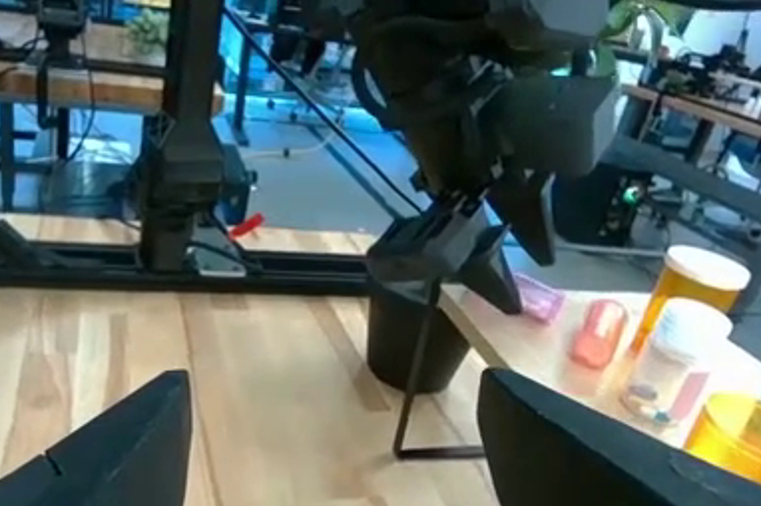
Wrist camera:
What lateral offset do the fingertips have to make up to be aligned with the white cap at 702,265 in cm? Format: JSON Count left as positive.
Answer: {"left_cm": -23.1}
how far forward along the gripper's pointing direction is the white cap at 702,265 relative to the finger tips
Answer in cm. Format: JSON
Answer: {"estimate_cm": 26.2}
